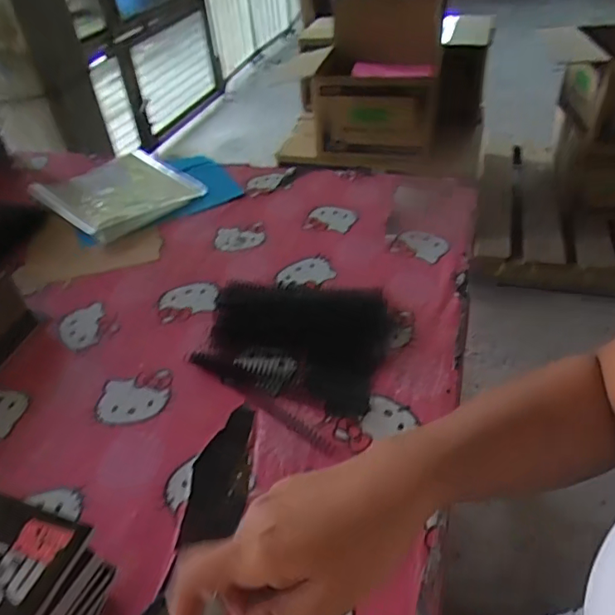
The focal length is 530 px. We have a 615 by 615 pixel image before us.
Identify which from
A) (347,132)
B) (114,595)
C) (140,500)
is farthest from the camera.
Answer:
(347,132)

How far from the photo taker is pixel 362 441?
52.1cm

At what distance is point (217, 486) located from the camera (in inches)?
20.09

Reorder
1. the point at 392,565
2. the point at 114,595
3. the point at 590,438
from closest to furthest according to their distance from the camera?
the point at 392,565 → the point at 590,438 → the point at 114,595

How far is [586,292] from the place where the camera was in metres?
1.841

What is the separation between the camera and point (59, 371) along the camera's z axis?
24.99 inches

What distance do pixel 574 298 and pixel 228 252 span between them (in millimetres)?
1496

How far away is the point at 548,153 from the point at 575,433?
2.533m

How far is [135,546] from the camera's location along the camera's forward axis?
0.460 meters

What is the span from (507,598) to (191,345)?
81.3 cm

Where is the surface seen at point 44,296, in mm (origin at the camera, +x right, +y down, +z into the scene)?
(-357, -15, 723)

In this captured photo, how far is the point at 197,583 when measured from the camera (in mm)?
254

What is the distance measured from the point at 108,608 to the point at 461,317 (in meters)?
0.462

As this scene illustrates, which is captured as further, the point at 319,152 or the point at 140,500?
the point at 319,152

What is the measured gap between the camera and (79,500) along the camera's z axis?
0.500 m

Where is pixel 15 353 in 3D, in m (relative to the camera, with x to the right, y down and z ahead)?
(-0.364, 0.057, 0.663)

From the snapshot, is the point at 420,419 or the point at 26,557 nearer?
the point at 26,557

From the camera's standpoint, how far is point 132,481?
1.685 ft

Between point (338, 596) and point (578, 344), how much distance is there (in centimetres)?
177.6

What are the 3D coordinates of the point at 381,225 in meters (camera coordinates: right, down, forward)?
(0.111, -0.123, 0.800)

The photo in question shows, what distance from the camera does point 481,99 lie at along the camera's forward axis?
2469 mm

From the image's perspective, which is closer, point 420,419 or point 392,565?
point 392,565

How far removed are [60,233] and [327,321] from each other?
18.70 inches
